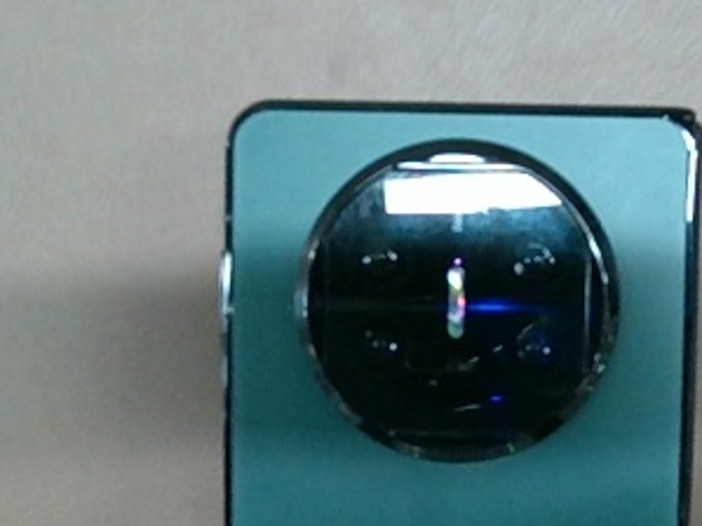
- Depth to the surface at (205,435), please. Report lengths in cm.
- From the lens, the surface at (205,435) is about 16.4 centimetres away.
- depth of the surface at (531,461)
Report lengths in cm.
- The picture puts the surface at (531,461) at a depth of 12.4 centimetres.
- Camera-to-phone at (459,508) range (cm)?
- From the lens, the phone at (459,508) is about 12.7 centimetres away.
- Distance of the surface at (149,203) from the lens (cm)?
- Measured from the camera, the surface at (149,203) is 16.2 centimetres away.
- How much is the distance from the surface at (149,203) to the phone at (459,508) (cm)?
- A straight line from the surface at (149,203) to the phone at (459,508) would be 7.4 centimetres long.
